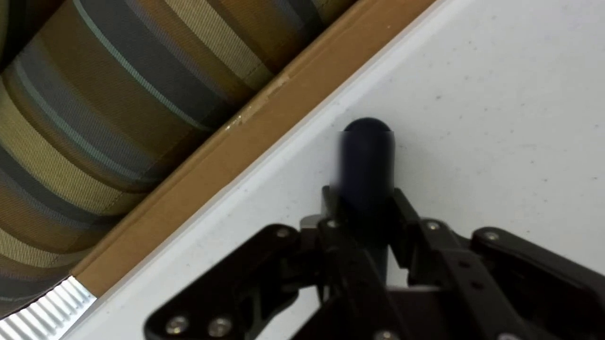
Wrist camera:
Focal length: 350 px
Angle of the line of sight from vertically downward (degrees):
14
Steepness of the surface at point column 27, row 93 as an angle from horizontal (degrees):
17
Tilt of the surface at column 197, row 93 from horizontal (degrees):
18
